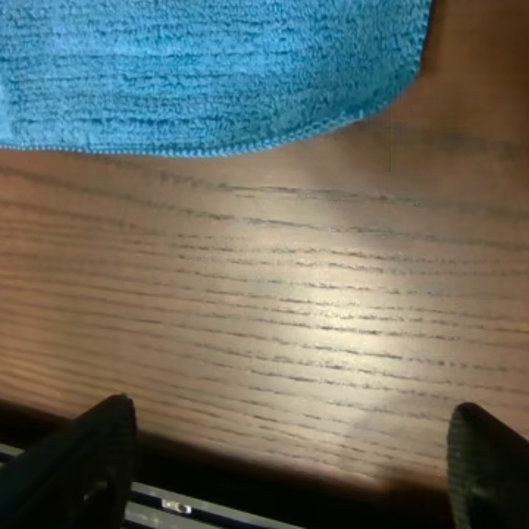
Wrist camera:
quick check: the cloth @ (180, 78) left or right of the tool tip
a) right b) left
b
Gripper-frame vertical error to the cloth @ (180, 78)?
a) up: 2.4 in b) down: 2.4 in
a
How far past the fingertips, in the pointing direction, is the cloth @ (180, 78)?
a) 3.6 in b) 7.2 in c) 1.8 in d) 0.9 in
a
